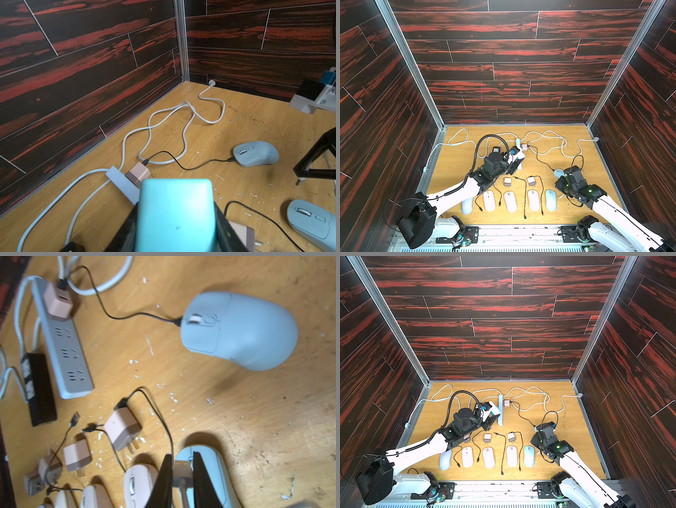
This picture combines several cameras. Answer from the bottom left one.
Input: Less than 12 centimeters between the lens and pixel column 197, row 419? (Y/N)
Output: N
